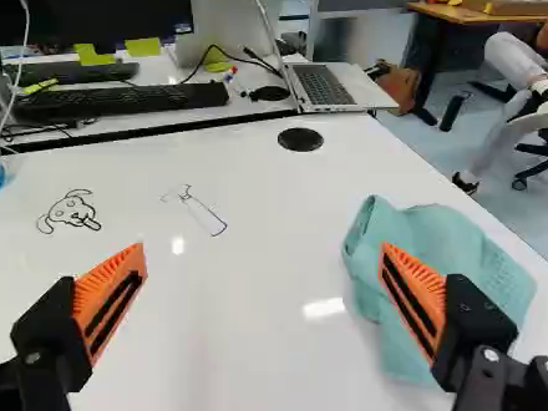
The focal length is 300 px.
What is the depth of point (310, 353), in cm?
28.3
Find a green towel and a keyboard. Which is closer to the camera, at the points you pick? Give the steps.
Green towel: at (437, 234), depth ≈ 34.1 cm
Keyboard: at (50, 105), depth ≈ 61.9 cm
Compare the depths: 34.1 < 61.9
Closer to the camera: green towel
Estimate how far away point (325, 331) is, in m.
0.299
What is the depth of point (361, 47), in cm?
241.7
